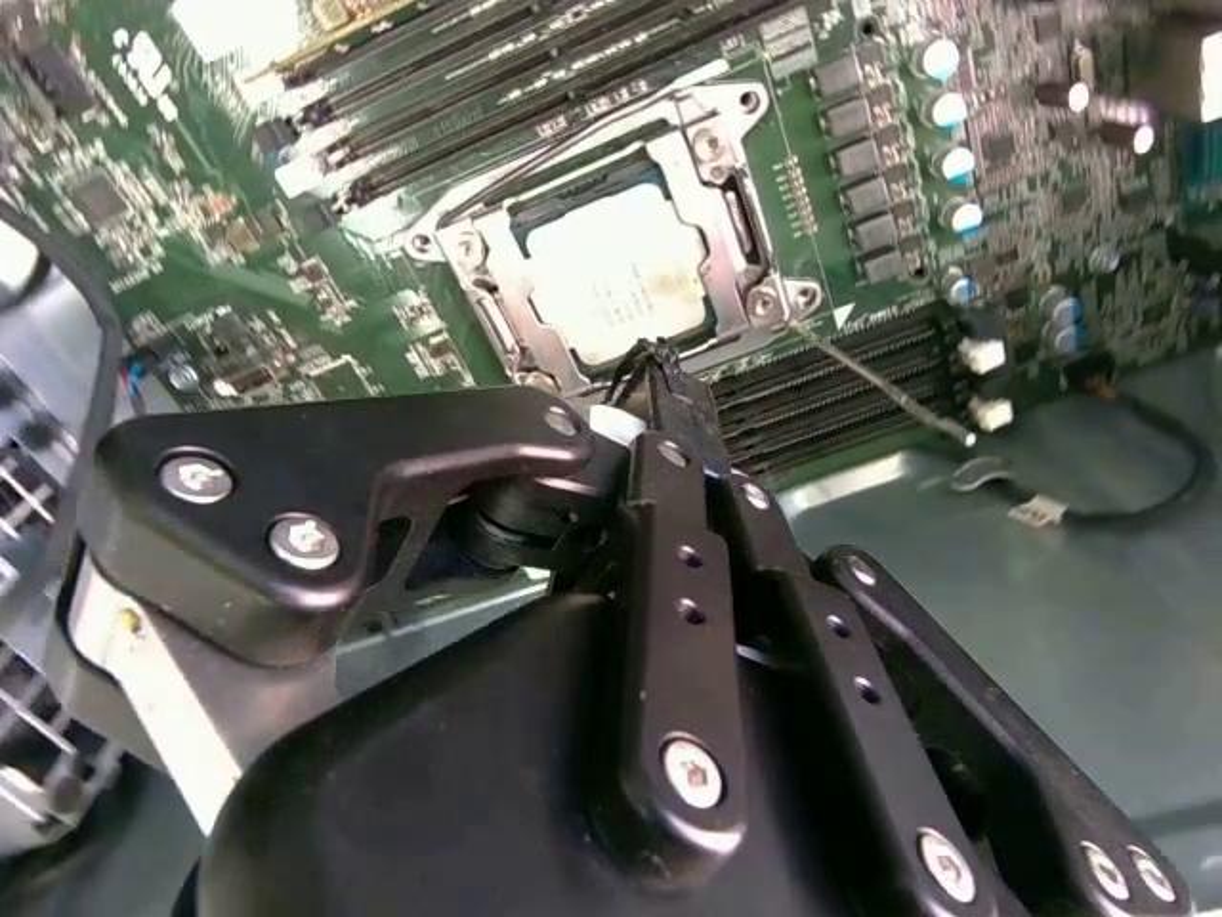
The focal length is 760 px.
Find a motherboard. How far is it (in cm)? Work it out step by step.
Pixel: (329, 199)
Endpoints: (63, 236), (1173, 236)
Size in the image = 1173 − 63 = 1110 px
Real size ≈ 31.1 cm
Depth = focal length × real size ÷ size in the image = 760 × 31.1 ÷ 1110 = 21.3 cm
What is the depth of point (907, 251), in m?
0.212
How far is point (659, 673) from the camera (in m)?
0.074
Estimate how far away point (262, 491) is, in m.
0.077
